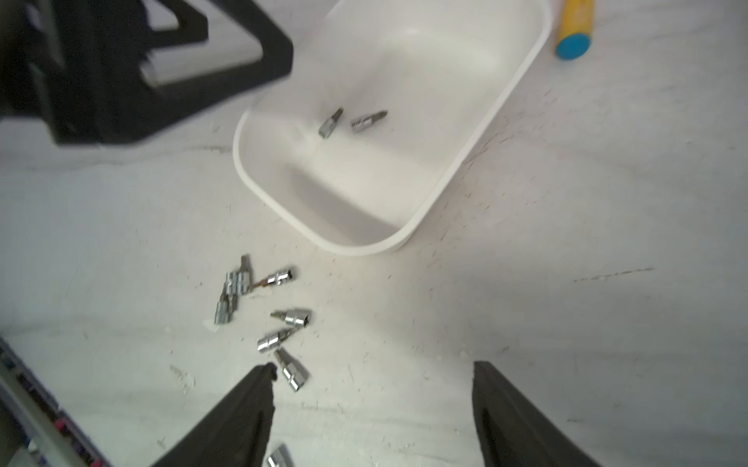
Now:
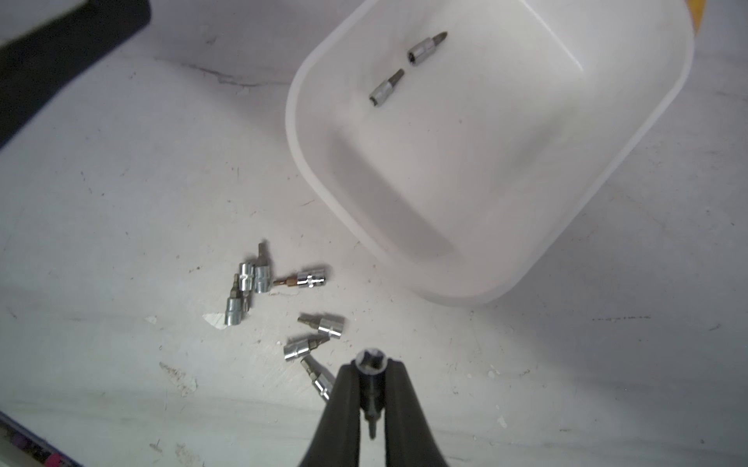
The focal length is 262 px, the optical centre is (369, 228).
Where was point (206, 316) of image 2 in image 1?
[204, 322]
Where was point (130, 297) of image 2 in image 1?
[155, 313]
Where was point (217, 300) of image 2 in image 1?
[212, 307]
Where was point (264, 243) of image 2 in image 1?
[246, 256]
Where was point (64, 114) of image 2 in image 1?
[131, 196]
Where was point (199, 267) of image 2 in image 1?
[201, 283]
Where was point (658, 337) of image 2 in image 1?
[673, 291]
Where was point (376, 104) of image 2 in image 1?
[325, 137]
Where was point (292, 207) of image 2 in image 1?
[267, 225]
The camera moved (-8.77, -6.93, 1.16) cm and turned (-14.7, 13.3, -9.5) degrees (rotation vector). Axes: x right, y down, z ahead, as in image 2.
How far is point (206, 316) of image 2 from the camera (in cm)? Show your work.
Match in image 1: (204, 322)
Lens distortion: small
Corrected for the turn = (204, 322) rotated by (14.7, -13.3, 9.5) degrees = (104, 225)
Parallax in x = 104 - 206 = -102 px
Pixels from centre = 104 - 369 = -265 px
Depth = (focal length × move right - pixels from centre × move ahead) / parallax = (262 × (-8.77) - (-265) × 1.16) / (-102) = (-2297.74 - (-307.4)) / (-102) = -1990.34 / (-102) = 19.5 cm
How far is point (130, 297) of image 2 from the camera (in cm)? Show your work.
Match in image 1: (155, 313)
Lens distortion: small
Corrected for the turn = (155, 313) rotated by (14.7, -13.3, 9.5) degrees = (30, 206)
Parallax in x = 30 - 130 = -100 px
Pixels from centre = 30 - 369 = -339 px
Depth = (focal length × move right - pixels from centre × move ahead) / parallax = (262 × (-8.77) - (-339) × 1.16) / (-100) = (-2297.74 - (-393.24)) / (-100) = -1904.5 / (-100) = 19.0 cm
